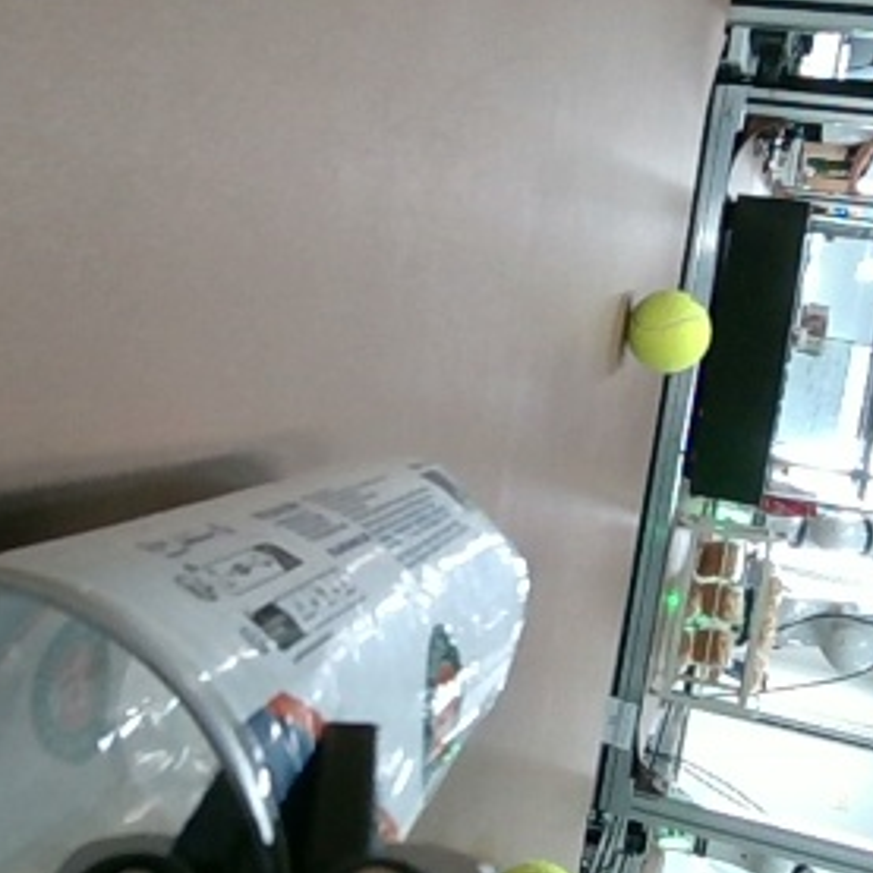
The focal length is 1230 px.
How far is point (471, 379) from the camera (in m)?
0.526
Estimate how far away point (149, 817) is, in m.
0.195
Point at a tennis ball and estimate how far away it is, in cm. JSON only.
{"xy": [669, 332], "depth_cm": 98.4}
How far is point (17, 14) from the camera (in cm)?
19.2
